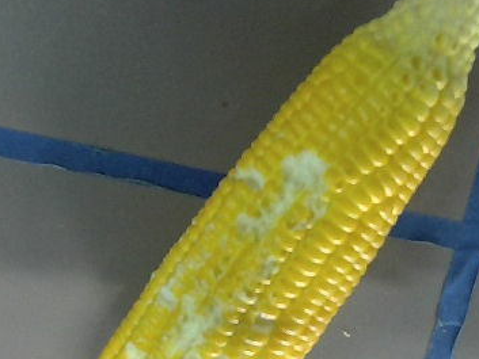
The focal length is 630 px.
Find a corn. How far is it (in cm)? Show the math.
Pixel: (238, 302)
Edge pixels: (234, 169), (366, 266)
Span in the image = sqrt((366 - 234)**2 + (266 - 169)**2) = 164 px
Physical span ~ 4.6 cm
Distance from the camera = focal length * physical span / span in the image = 630 * 4.6 / 164 = 17.7 cm
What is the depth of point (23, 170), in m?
0.213
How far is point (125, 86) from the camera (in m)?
0.205
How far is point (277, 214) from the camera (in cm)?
16.8
